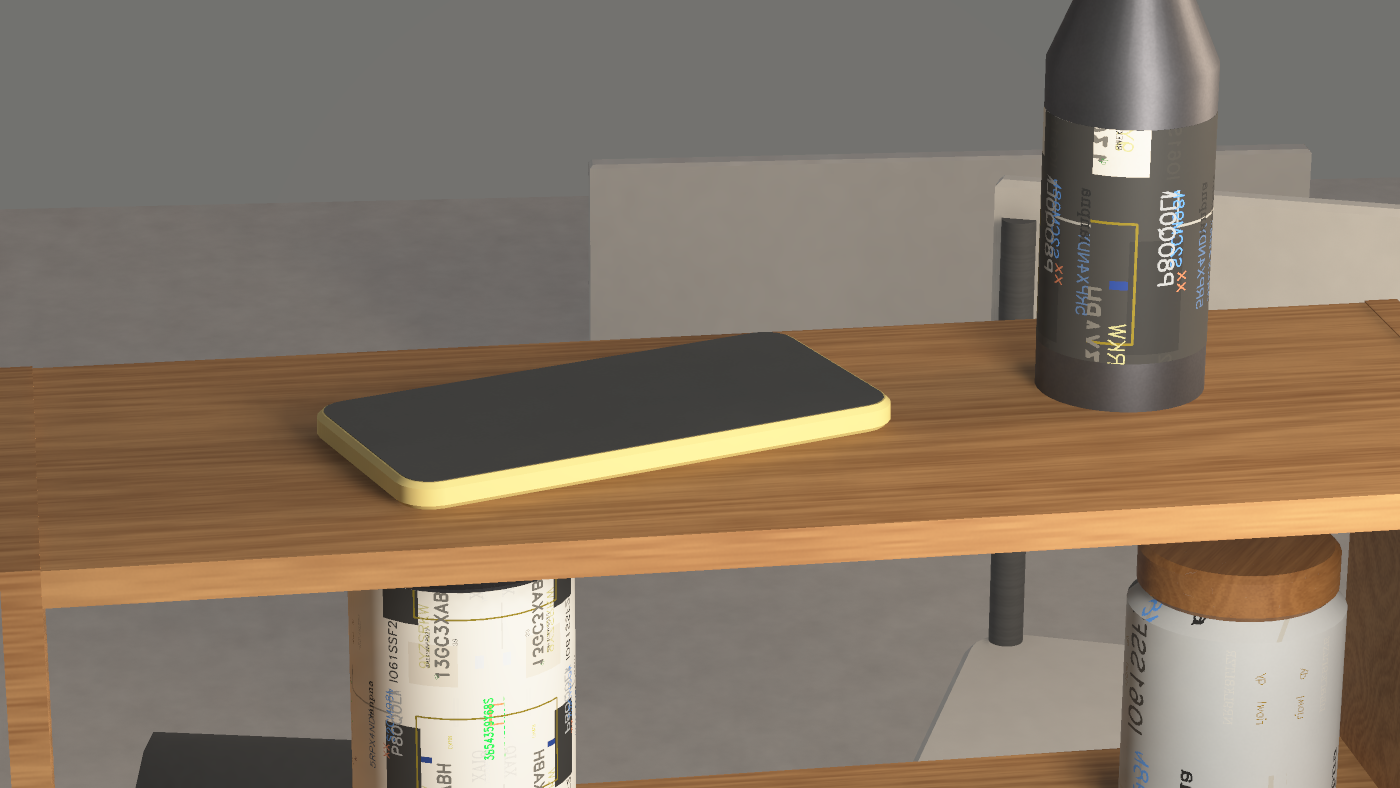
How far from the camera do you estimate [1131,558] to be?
474.9 cm

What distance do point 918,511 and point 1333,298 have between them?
2.11 meters

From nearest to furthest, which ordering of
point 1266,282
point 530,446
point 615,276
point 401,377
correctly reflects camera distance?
point 530,446
point 401,377
point 1266,282
point 615,276

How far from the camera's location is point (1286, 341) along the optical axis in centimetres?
127.2

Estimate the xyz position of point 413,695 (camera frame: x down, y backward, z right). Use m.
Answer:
(0.086, -1.179, -0.082)

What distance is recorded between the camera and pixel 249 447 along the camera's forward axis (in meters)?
1.18

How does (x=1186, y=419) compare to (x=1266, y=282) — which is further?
(x=1266, y=282)

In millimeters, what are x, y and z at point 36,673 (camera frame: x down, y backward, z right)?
(75, -1101, -177)

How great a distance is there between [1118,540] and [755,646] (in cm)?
337.1

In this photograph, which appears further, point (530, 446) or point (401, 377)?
point (401, 377)

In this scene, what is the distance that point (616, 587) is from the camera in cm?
465.9

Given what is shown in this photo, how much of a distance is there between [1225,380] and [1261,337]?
1.69 inches

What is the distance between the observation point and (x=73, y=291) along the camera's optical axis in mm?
5644

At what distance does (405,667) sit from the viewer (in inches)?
46.32

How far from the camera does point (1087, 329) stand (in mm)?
1206

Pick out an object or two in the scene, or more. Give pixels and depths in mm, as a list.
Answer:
- phone (599, 419): 1180 mm

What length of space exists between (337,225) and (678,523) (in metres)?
4.84

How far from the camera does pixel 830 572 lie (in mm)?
4704
